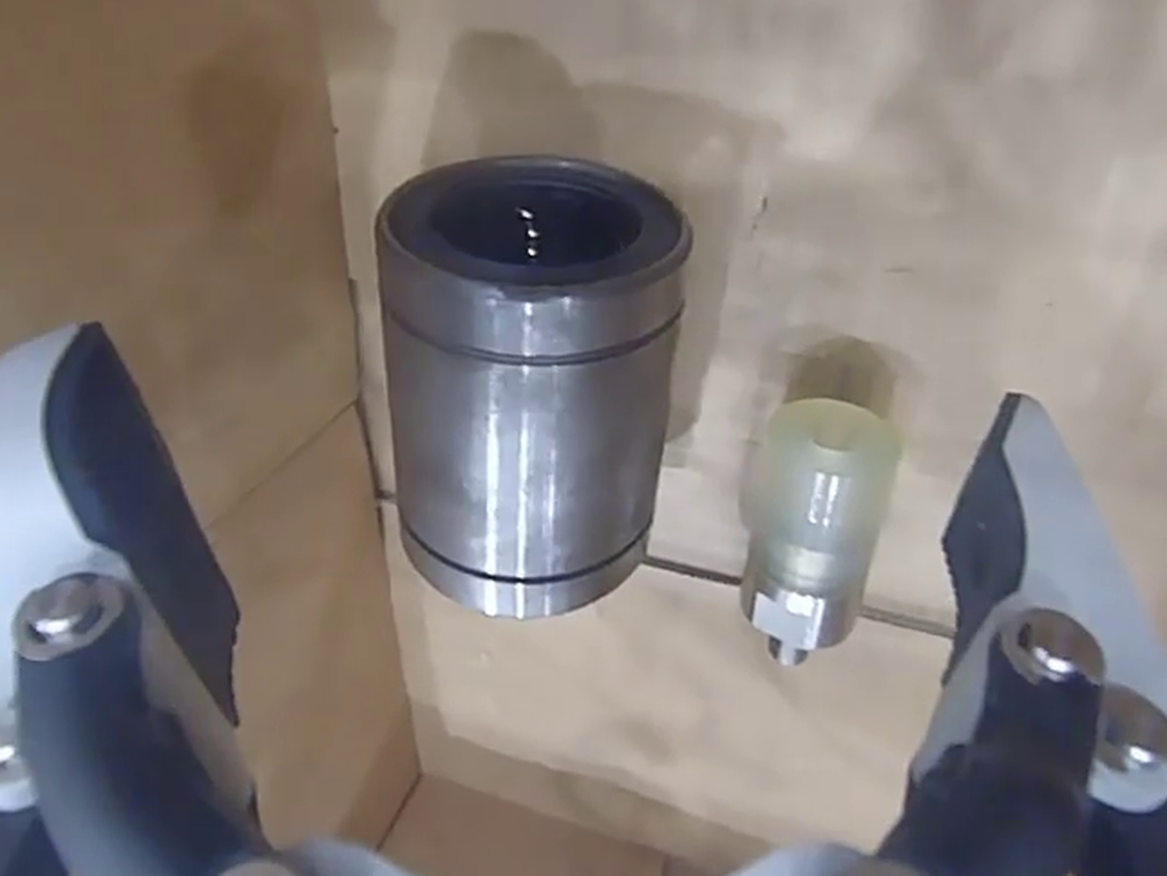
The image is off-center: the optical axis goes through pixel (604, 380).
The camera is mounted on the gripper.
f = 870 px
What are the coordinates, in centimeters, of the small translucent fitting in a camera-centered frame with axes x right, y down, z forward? (4.3, 3.3, 16.5)
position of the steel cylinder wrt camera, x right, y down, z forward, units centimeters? (-1.0, 0.8, 12.9)
